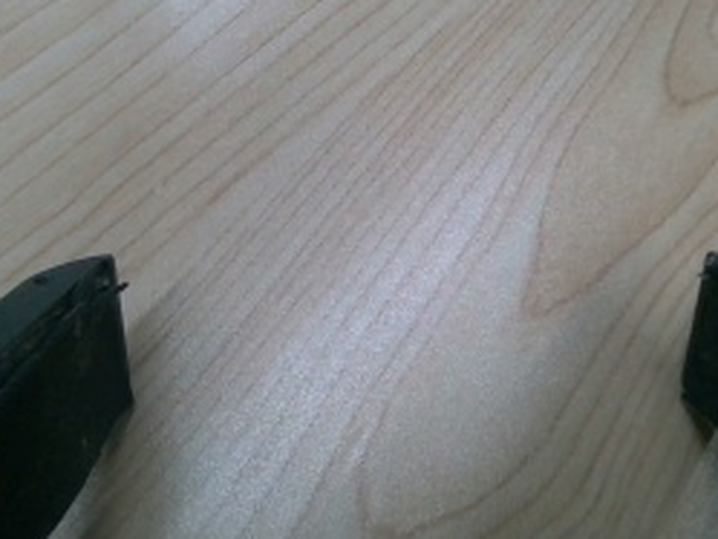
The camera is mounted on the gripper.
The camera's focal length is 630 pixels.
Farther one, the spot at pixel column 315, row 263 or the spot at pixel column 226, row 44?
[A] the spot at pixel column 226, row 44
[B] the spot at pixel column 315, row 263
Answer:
A
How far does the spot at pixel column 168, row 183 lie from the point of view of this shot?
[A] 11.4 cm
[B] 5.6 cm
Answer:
A
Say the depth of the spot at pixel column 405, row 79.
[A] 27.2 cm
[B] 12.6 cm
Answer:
B
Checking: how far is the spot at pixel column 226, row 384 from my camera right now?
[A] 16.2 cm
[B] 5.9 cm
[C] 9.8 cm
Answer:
C
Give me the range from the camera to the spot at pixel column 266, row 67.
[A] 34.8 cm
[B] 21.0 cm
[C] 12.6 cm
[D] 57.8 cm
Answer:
C
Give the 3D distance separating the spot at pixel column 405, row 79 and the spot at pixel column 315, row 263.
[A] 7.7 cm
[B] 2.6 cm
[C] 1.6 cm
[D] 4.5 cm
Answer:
D
